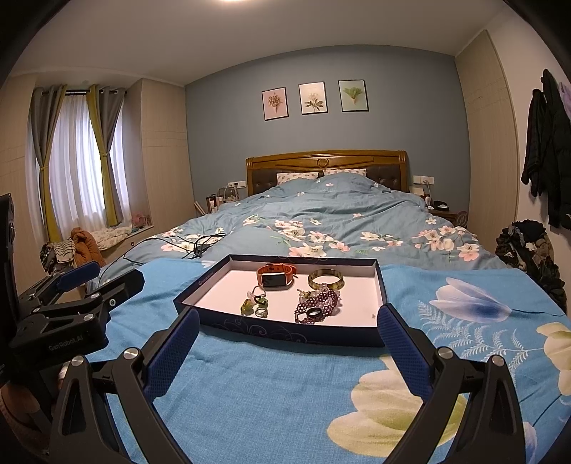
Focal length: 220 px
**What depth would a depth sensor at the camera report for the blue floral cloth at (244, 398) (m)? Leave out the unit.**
0.17

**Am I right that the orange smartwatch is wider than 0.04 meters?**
Yep

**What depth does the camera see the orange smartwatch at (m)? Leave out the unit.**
0.37

